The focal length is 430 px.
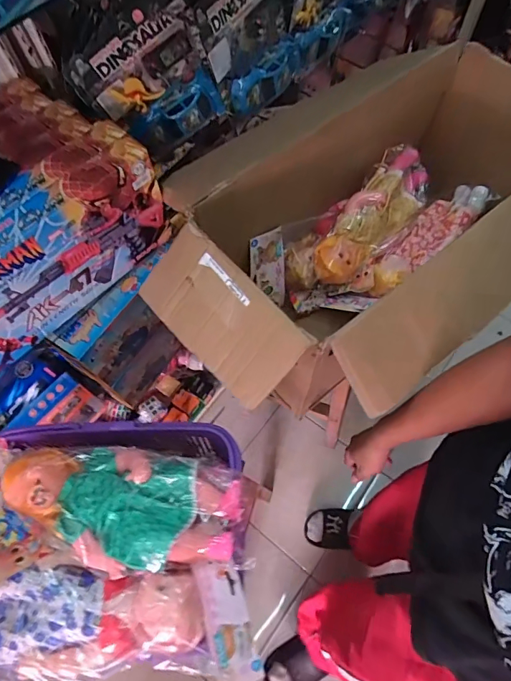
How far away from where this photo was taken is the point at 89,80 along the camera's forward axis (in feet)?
2.089

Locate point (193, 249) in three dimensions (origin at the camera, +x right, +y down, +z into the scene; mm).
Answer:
(-87, -129, 602)

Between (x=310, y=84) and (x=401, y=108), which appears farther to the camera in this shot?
(x=310, y=84)

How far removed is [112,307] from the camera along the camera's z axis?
2.447 ft

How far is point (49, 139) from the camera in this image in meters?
0.634

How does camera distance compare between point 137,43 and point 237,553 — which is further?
point 137,43

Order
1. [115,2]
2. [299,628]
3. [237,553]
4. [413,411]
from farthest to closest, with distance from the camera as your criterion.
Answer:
1. [299,628]
2. [115,2]
3. [413,411]
4. [237,553]

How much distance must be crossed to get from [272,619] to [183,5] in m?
1.433

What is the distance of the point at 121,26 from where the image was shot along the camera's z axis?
607 mm

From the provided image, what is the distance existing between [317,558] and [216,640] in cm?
92.1

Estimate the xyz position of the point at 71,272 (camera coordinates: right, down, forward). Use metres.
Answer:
(-0.288, -0.106, 0.663)

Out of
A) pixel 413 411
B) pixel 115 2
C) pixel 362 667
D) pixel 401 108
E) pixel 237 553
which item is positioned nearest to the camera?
pixel 237 553

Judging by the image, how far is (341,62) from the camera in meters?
1.198

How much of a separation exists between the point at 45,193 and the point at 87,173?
0.212 ft

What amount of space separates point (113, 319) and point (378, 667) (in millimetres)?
696

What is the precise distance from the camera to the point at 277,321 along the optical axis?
53.8 cm

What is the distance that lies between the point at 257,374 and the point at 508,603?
1.111ft

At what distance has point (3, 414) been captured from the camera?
31.49 inches

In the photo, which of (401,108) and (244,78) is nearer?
(244,78)

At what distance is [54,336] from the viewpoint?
72.0cm

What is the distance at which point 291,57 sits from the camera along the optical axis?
0.750 m

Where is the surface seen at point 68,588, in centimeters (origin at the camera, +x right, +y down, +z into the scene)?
(-22.0, 29.1, 50.1)

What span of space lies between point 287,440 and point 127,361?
0.780 m
